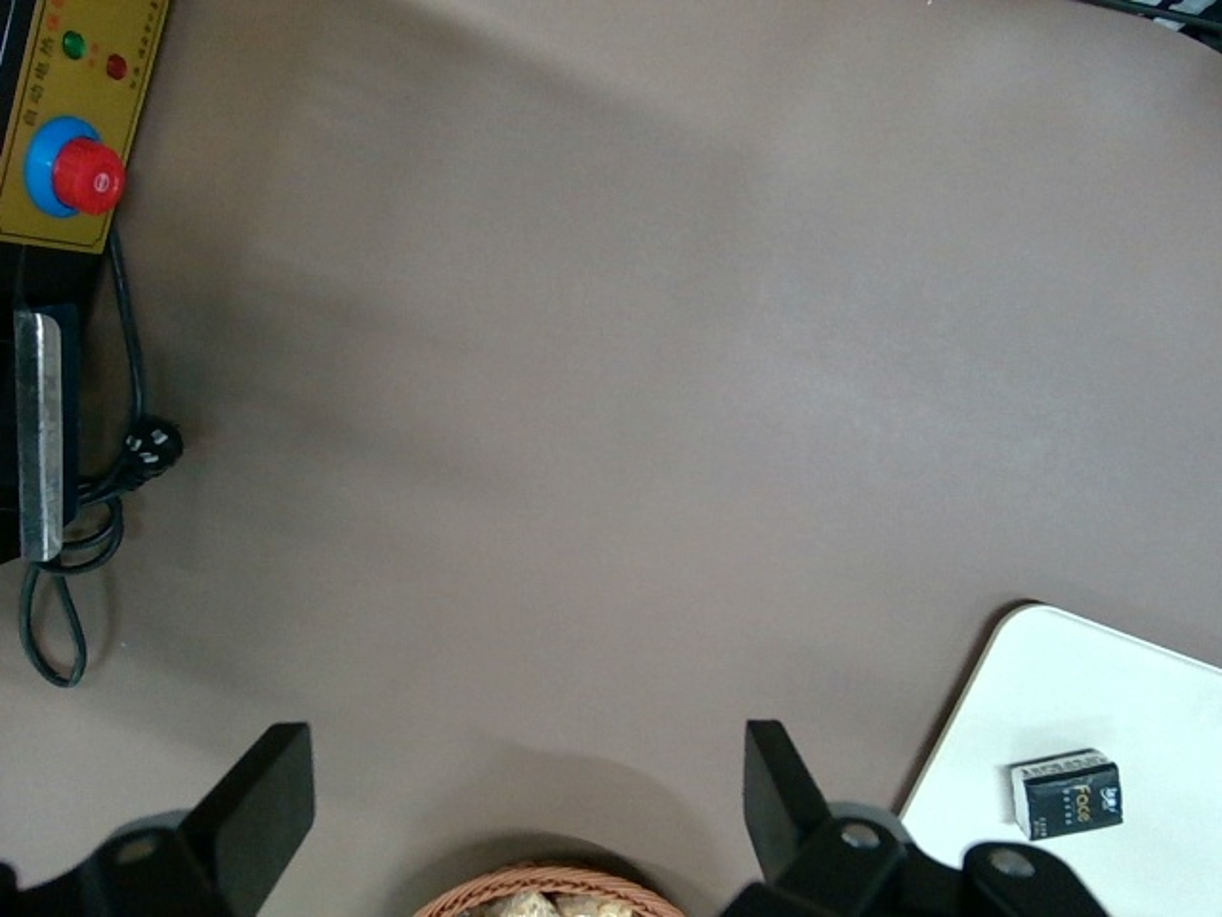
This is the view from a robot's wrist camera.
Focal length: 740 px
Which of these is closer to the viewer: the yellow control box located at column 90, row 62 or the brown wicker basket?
the yellow control box
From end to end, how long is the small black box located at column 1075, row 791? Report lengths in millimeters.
76 mm
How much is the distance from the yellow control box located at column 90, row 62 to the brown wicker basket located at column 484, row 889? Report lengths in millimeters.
587 mm
